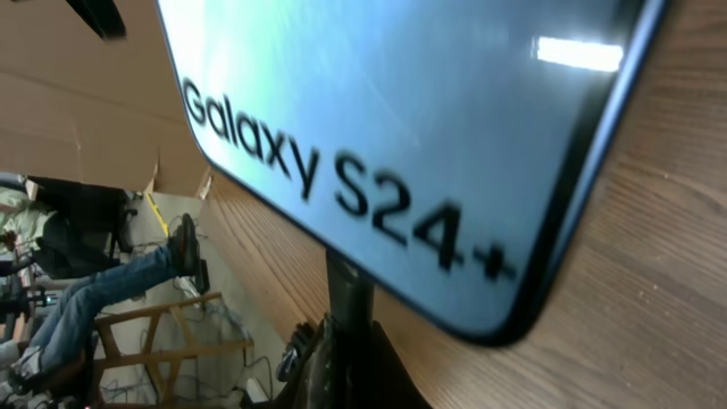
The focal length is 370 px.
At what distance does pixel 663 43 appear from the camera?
0.300 metres

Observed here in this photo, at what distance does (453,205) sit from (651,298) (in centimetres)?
34.2

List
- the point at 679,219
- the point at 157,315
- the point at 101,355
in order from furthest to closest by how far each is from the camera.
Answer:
the point at 157,315 → the point at 101,355 → the point at 679,219

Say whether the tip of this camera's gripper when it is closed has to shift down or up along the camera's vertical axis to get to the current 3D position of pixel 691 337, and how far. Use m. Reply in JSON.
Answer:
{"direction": "down", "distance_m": 0.065}

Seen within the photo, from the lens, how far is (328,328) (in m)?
0.083

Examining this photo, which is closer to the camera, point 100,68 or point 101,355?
point 100,68

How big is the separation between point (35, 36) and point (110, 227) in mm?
3493

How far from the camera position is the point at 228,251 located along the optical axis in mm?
701

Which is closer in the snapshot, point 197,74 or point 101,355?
point 197,74

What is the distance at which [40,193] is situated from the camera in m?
3.025

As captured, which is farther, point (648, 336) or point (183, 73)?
point (648, 336)

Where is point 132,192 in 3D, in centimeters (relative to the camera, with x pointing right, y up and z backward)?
(-214.4, 9.6, -344.0)

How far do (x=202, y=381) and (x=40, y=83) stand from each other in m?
2.274

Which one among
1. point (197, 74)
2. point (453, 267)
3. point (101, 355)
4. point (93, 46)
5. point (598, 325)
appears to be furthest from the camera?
point (101, 355)

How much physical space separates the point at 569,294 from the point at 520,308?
34.4 centimetres

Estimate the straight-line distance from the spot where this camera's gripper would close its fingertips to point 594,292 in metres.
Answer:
0.298

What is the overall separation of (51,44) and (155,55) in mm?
135

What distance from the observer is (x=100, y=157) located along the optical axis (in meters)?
0.631

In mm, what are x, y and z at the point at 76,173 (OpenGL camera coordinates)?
(-480, 50, -617)

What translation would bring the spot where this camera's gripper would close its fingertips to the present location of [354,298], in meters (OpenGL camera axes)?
(-0.001, 0.014, 0.014)

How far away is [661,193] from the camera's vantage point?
0.290m

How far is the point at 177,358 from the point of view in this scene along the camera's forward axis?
6.444 feet

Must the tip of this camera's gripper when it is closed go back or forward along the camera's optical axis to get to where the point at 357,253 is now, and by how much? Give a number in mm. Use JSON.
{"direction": "back", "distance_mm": 45}

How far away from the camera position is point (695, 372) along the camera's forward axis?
266mm

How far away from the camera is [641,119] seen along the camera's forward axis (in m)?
0.304

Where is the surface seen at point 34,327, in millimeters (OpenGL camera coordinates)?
(-1582, -607, -1774)

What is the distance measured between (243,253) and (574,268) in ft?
1.737
